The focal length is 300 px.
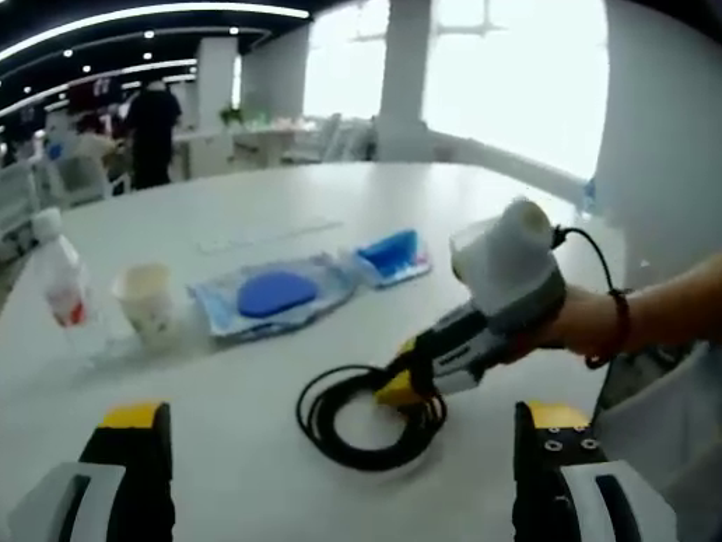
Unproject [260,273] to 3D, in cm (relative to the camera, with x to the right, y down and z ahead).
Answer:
(-13.7, 0.3, 39.2)

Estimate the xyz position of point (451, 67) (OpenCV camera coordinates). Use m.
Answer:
(0.876, -1.891, 2.220)

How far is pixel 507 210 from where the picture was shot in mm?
162

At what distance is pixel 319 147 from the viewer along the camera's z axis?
101.84 inches

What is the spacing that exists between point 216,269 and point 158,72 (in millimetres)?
6037

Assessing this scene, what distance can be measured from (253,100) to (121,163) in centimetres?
410.3

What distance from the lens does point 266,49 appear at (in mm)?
4341

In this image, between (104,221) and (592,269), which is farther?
(592,269)

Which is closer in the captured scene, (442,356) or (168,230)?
(442,356)

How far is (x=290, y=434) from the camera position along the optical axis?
21.3 centimetres

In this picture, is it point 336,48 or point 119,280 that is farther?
point 336,48

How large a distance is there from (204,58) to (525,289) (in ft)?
19.624

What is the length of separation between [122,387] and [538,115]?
266.0cm

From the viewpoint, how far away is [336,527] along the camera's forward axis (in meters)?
0.149

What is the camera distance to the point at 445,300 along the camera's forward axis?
41.5 cm

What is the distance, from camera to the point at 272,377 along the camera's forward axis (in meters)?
0.264

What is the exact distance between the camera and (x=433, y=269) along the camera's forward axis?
0.492m

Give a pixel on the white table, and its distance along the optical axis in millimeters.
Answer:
[230,513], 143 millimeters

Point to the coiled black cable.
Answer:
(370, 415)
